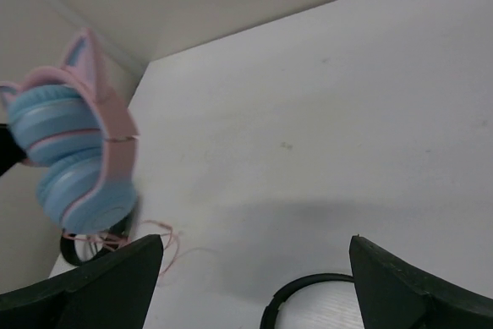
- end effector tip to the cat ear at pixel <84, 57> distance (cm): 20.6
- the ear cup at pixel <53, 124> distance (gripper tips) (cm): 22.4
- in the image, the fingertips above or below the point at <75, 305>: above
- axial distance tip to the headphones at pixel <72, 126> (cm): 14.4
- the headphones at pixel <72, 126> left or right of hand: left
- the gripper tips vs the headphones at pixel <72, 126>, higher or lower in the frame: lower
